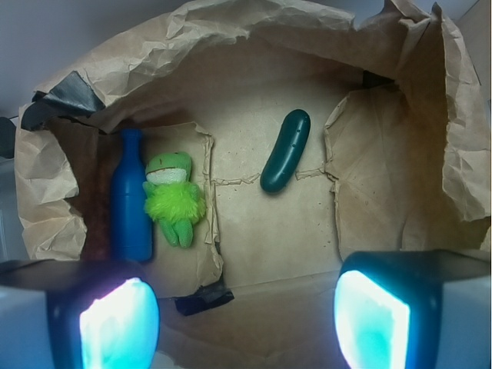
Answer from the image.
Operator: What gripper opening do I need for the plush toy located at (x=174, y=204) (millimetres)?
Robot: 45 mm
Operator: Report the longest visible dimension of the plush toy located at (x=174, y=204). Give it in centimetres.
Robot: 7.2 cm
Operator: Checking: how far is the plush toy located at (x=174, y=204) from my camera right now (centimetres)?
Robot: 19.0 cm
